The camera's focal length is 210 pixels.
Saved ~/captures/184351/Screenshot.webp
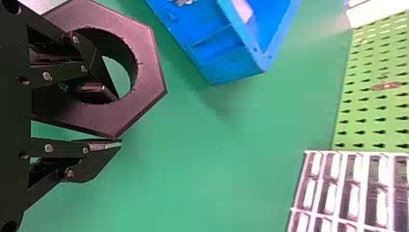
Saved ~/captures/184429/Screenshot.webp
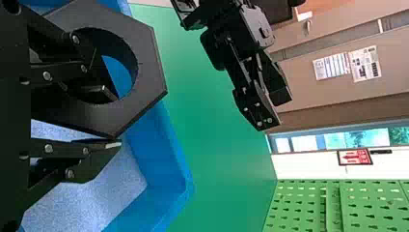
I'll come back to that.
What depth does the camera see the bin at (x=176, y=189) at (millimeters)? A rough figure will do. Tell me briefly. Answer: Around 366 mm.
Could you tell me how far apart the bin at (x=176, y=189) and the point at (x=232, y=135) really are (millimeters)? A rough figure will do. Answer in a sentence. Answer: I get 426 mm.
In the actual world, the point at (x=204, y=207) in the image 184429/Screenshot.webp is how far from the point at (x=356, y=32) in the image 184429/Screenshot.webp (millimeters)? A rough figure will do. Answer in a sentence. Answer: They're about 2210 mm apart.
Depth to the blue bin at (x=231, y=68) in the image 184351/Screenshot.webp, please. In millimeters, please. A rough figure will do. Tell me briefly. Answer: 293 mm.
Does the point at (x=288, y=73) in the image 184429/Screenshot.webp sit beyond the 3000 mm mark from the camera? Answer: nope
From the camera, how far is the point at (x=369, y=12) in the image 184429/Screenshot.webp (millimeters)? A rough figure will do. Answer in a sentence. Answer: It's 1830 mm away.
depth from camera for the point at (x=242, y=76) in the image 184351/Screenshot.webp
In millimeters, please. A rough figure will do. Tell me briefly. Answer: 296 mm from the camera.
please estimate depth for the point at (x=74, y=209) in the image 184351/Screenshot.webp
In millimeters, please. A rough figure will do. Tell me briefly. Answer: Somewhere near 207 mm.
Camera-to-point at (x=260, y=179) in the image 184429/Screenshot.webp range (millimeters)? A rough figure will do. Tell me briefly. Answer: 927 mm.
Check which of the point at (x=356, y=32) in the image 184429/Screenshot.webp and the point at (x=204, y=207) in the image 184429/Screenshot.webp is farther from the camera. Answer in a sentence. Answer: The point at (x=356, y=32) in the image 184429/Screenshot.webp is more distant.
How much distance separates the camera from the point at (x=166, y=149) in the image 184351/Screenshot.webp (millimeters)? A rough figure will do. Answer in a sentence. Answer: The point at (x=166, y=149) in the image 184351/Screenshot.webp sits about 283 mm away.
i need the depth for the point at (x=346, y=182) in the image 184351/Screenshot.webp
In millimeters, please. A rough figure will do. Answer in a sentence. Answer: The point at (x=346, y=182) in the image 184351/Screenshot.webp sits about 446 mm away.
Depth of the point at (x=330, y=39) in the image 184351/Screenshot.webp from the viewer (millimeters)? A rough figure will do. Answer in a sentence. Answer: I'd estimate 791 mm.
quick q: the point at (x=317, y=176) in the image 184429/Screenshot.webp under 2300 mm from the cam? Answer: yep
